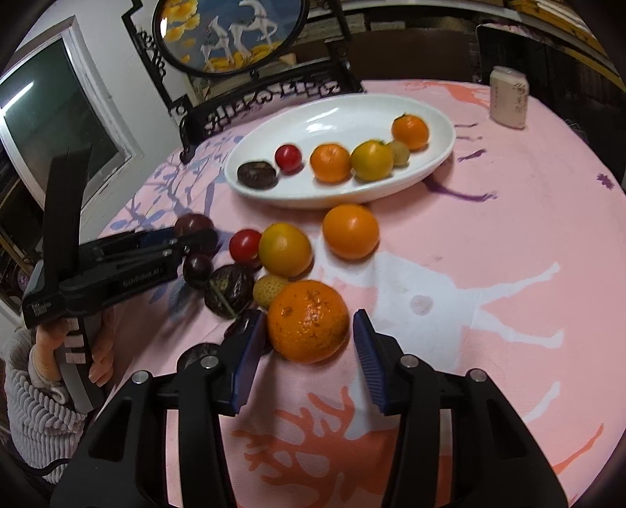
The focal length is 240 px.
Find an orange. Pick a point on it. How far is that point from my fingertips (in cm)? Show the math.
Where the fingertips would meet: at (311, 321), depth ≈ 12.9 cm
Orange: at (307, 316), depth ≈ 11.1 cm
Ahead = object depth − fingertip depth = 11.1 − 12.9 = -1.8 cm
Right of the fingertips ≈ -0.2 cm
Down from the fingertips ≈ -0.7 cm
Distance = √(ahead² + right² + down²) = √((-1.8)² + (-0.2)² + (-0.7)²) = 1.9 cm
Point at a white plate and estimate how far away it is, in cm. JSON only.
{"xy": [348, 120], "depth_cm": 30.0}
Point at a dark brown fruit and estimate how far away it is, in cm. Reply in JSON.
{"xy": [231, 283], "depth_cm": 15.6}
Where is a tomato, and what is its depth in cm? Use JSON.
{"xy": [288, 157], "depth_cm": 23.0}
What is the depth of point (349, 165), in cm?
19.9
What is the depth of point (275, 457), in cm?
9.7
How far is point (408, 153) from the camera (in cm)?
19.1
